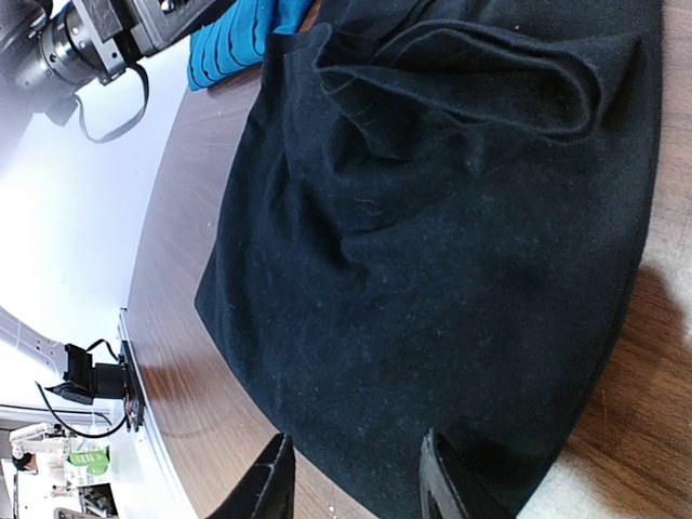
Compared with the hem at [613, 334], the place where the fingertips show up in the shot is lower.
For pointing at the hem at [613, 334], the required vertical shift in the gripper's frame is up.
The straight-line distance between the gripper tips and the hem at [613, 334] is 3.3 in.
